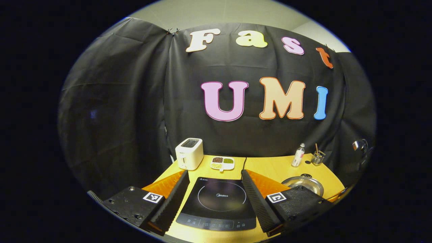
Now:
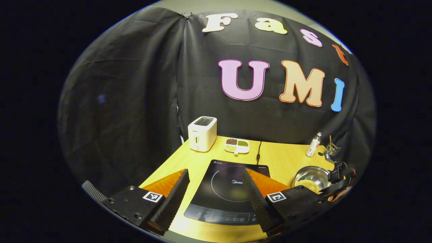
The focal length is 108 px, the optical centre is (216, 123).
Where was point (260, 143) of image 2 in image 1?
[245, 159]
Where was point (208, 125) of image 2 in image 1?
[194, 146]
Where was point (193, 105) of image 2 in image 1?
[180, 127]
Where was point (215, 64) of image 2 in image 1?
[198, 87]
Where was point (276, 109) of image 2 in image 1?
[258, 126]
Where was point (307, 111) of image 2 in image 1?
[289, 125]
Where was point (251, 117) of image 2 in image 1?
[234, 136]
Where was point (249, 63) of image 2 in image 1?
[229, 84]
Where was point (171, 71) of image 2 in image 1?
[158, 94]
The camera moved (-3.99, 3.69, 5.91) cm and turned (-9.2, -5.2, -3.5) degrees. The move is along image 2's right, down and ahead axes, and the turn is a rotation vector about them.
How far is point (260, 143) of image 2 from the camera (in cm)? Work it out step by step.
Same point in image 1: (245, 159)
Lens distortion: too large to triangulate
Depth by eye: about 71.4 cm
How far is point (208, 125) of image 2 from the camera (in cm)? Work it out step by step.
Same point in image 1: (194, 146)
Lens distortion: small
With the camera's turn undone = (194, 146) rotated by (9.2, 5.2, 3.5) degrees = (204, 127)
Shift in x = 204 - 208 = -4 px, too small to triangulate
Depth by eye: about 59.7 cm
